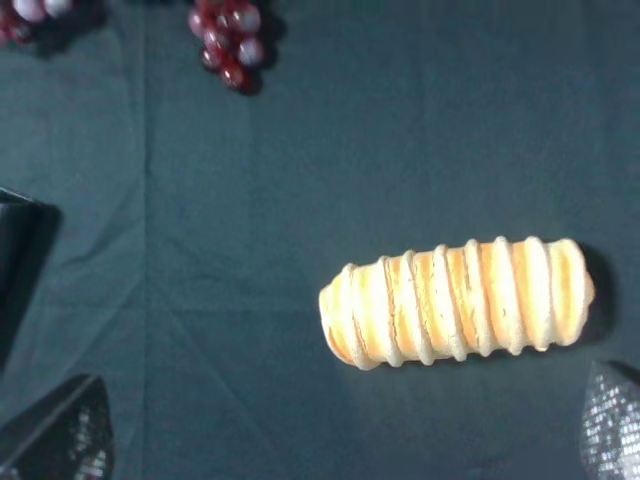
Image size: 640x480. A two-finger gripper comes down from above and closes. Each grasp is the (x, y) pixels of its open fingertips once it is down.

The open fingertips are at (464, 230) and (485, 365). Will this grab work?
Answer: Yes

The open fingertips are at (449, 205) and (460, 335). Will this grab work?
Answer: No

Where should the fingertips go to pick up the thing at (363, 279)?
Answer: [[436, 228], [464, 375]]

